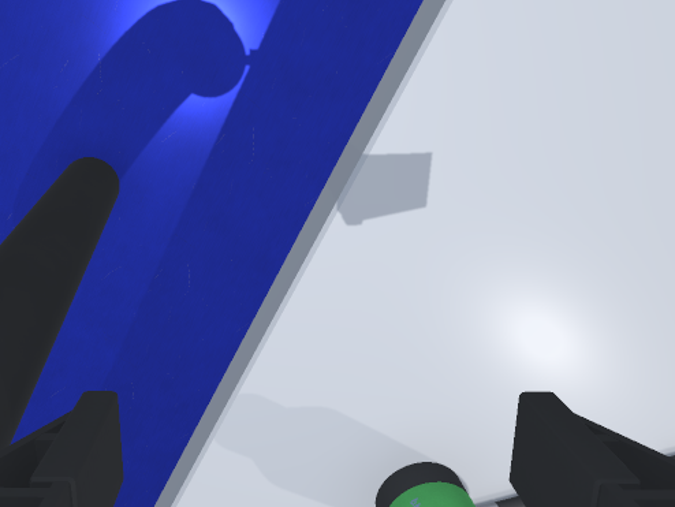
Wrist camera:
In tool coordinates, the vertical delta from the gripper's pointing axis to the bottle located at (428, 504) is thirteen centimetres down.
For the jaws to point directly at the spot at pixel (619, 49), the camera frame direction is up.
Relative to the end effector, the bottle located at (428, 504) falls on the right.
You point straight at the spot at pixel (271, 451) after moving one centimetre to the left and eleven centimetres down.
